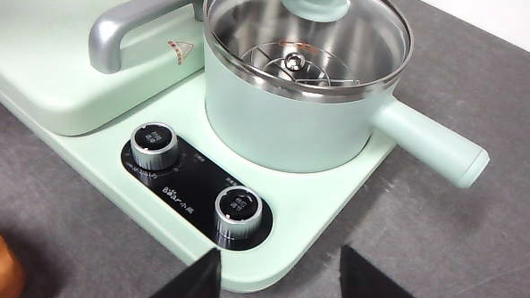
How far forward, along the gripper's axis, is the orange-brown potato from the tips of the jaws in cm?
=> About 11.1 centimeters
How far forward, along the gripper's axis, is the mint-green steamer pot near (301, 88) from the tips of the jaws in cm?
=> About 15.4 centimeters
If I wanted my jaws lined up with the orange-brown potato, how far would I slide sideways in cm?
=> 17.8 centimeters to the left
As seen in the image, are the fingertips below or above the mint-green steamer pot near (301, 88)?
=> Below
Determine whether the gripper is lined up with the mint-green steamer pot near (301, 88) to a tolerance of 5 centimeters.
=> Yes
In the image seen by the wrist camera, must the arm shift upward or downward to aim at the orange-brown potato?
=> Down
